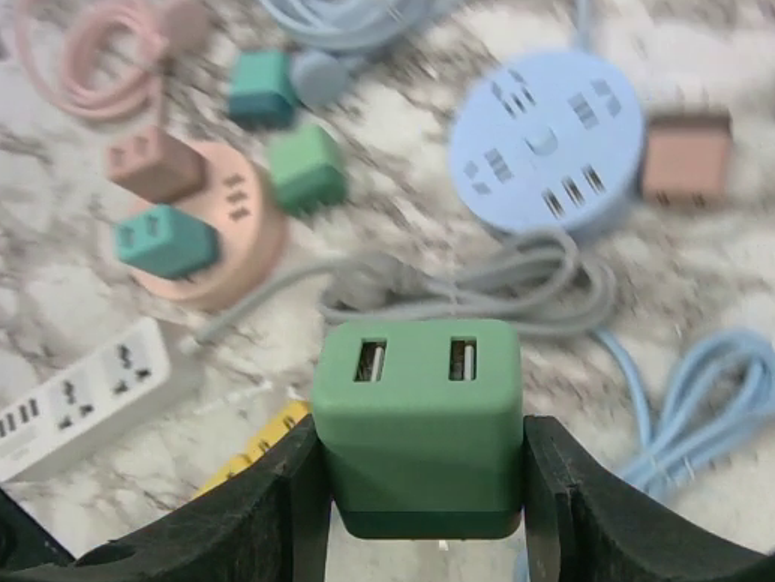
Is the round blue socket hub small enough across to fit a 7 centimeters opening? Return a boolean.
False
